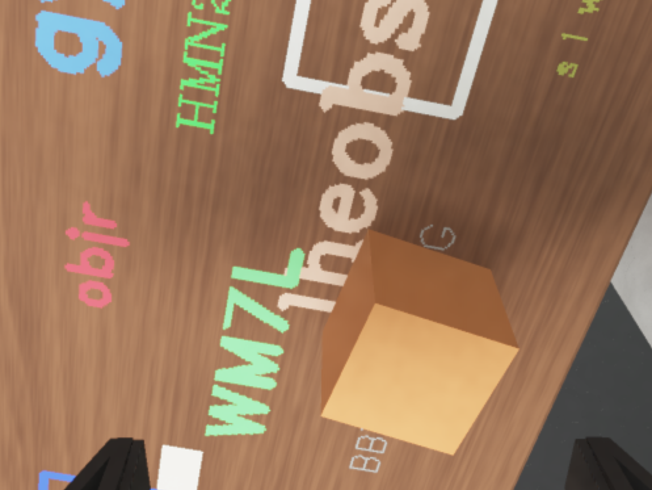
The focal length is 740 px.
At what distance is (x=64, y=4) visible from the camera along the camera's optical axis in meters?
0.174

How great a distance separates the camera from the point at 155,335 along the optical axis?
0.220 m

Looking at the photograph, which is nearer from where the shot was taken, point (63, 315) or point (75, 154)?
point (75, 154)

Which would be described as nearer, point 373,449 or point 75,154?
point 75,154

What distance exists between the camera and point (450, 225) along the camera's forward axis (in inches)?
7.93

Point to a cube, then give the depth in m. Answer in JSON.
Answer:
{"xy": [413, 344], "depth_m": 0.176}

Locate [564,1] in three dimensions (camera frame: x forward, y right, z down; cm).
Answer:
(17.3, 5.5, -5.6)

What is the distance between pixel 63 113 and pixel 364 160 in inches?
3.07

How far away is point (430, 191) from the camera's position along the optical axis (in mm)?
197

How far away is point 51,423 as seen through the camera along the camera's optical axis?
0.779ft

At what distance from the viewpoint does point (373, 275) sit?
181mm

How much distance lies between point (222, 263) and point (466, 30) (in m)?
0.089

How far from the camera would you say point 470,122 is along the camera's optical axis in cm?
18.7

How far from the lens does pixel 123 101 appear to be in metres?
0.185

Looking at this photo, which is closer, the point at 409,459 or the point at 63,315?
the point at 63,315

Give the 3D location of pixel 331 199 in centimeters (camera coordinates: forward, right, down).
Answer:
(19.8, 0.1, -1.2)

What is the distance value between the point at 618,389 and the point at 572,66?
124.3 cm

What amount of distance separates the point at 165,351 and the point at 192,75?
0.086 m
